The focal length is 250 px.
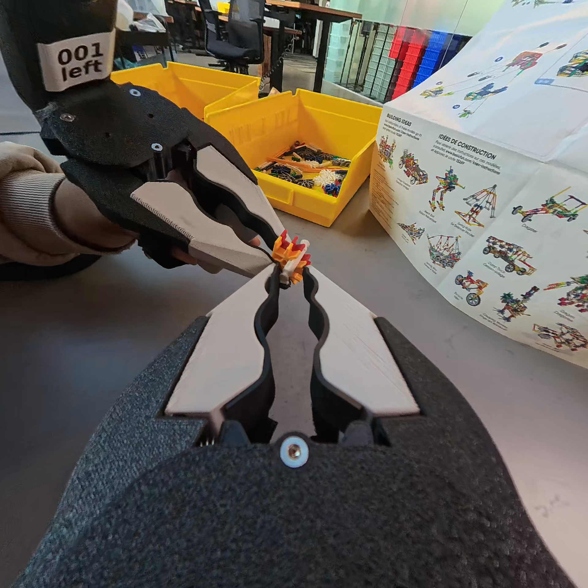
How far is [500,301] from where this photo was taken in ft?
0.817

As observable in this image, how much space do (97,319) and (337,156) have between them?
524 millimetres

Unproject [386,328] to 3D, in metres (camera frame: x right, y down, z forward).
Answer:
(0.034, 0.013, 0.091)

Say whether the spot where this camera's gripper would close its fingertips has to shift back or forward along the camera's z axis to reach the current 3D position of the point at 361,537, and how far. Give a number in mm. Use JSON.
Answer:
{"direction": "back", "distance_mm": 112}

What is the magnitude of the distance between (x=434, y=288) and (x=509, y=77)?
0.725ft

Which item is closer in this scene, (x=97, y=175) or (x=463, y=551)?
(x=463, y=551)

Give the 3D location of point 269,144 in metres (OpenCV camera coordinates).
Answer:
(-0.048, -0.286, 0.472)

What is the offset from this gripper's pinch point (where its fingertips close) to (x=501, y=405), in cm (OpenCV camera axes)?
(17.9, 11.1, 6.0)

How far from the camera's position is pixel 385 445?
0.192ft

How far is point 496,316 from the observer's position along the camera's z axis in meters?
0.258

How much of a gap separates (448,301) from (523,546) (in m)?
0.287

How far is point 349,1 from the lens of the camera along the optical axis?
13.597 feet

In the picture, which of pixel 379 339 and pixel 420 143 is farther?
pixel 420 143

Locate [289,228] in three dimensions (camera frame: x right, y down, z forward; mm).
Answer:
(-6, -94, 354)

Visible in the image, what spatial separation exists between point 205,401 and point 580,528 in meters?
0.267

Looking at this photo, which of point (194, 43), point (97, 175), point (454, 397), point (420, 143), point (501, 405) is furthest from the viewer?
point (194, 43)

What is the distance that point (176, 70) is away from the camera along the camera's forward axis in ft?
1.788

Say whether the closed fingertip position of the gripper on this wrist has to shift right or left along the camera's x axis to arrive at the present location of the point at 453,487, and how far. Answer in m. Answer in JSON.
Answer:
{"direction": "right", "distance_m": 0.030}

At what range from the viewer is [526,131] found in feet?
0.712

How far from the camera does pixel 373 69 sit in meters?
4.379

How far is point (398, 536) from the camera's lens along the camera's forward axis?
0.135 ft

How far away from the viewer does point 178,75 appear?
55.0 centimetres

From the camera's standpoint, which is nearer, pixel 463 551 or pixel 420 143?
pixel 463 551

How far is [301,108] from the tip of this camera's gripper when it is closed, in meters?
0.519

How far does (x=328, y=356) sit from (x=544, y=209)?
10.19 inches

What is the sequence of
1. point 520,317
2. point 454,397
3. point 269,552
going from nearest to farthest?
point 269,552, point 454,397, point 520,317

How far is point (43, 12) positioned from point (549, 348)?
0.423m
